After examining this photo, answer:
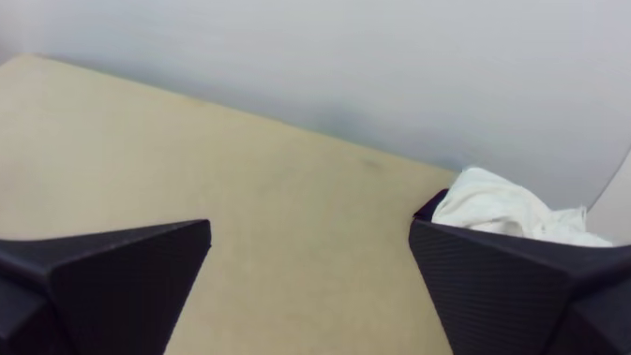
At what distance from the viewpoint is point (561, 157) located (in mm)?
509

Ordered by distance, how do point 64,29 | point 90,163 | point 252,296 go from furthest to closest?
point 64,29 → point 90,163 → point 252,296

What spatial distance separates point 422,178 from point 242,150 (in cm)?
26.9

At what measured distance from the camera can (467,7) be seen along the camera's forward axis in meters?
0.39

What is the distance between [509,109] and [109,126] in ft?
2.14

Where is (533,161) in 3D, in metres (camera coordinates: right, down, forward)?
(0.426, -0.021, 0.527)

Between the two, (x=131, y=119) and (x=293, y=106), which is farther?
(x=293, y=106)

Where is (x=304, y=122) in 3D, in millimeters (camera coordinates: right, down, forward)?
(-19, -96, 553)

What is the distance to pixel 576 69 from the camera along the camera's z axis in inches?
15.65

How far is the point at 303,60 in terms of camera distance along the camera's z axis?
1.589ft

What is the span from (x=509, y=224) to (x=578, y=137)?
0.38 metres

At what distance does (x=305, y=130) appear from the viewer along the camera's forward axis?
50.6 centimetres

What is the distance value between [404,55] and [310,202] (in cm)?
26.4

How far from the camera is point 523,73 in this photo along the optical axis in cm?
42.8

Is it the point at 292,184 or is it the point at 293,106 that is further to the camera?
the point at 293,106

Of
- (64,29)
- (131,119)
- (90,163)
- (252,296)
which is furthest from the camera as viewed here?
(64,29)

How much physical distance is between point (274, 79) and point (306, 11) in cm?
12.6

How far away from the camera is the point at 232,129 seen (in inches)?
18.54

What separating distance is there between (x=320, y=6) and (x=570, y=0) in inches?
16.24

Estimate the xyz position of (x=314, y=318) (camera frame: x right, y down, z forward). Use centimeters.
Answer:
(-0.1, 13.3, 28.3)

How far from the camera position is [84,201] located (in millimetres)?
307

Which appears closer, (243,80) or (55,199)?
(55,199)

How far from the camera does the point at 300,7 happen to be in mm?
431
